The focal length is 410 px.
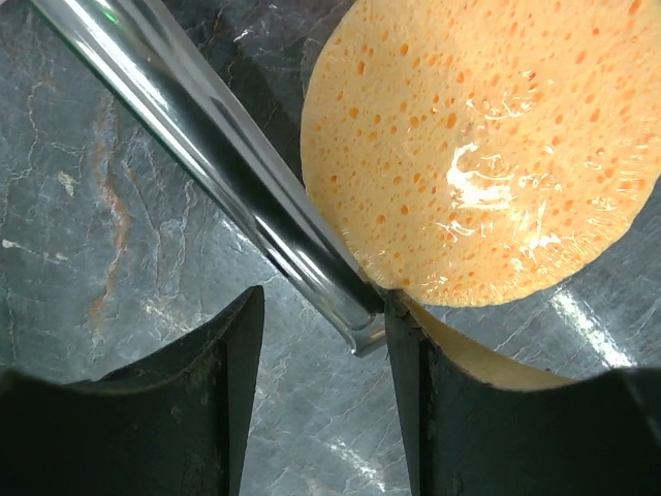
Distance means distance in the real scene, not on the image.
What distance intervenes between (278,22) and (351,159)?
6.3 cm

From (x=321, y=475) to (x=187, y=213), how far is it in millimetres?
175

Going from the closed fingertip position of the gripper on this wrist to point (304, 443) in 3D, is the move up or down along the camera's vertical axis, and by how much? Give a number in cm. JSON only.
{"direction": "down", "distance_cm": 9.4}

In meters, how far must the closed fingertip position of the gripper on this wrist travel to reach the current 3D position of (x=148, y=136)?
0.096

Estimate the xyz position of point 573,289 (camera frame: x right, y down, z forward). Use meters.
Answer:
(0.109, 0.018, 0.179)

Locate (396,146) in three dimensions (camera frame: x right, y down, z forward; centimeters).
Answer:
(2.0, -3.0, 11.8)

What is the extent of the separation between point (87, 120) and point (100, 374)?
13.6 cm

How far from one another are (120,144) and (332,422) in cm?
17.3

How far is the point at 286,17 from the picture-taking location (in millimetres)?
142

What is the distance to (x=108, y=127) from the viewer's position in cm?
16.2

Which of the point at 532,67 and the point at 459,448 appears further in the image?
the point at 532,67

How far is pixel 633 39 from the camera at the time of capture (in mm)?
103

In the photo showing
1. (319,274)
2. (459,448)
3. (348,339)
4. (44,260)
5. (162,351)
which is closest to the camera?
(459,448)

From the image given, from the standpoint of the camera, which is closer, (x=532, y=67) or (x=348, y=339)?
(x=532, y=67)

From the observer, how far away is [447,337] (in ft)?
0.319

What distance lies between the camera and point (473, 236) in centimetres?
12.8

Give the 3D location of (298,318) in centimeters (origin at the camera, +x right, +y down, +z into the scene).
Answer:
(-1.4, 3.3, 19.5)

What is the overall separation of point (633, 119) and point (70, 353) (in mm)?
262

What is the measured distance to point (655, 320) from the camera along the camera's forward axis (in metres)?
0.183

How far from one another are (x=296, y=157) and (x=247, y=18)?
0.170 ft

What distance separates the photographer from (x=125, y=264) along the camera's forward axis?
18.9 centimetres

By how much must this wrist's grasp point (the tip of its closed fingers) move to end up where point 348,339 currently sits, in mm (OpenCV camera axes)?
(10, 17, 7)

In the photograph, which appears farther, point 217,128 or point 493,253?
point 493,253

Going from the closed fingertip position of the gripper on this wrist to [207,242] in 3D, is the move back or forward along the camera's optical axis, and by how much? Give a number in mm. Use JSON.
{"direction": "forward", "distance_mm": 32}

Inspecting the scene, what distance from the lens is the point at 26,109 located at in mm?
161

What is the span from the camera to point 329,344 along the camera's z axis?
0.657ft

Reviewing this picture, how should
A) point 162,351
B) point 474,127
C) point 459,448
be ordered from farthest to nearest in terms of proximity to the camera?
point 474,127 → point 162,351 → point 459,448
